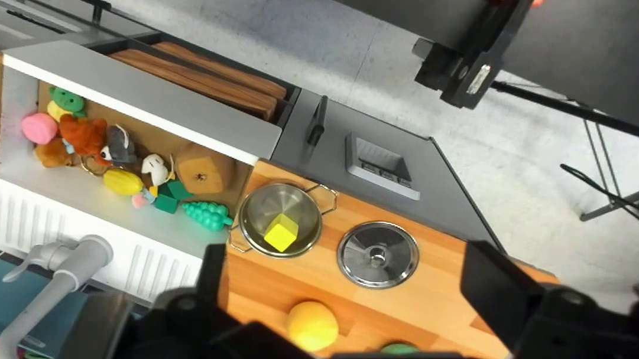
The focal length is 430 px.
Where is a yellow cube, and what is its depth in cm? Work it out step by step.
Pixel: (281, 232)
Opposite edges: (272, 246), (292, 219)
Size in the image = √((292 - 272)² + (246 - 219)²) = 34 px
Real size ≈ 4.1 cm
Distance = focal length · real size / size in the image = 430 · 4.1 / 34 = 51.9 cm
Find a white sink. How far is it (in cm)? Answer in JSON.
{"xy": [123, 236], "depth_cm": 58.5}
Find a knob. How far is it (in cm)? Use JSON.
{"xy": [378, 255], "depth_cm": 54.3}
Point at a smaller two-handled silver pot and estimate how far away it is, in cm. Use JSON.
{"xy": [275, 199], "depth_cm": 52.3}
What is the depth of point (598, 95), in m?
0.410
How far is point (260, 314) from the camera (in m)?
0.609
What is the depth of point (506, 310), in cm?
12.7
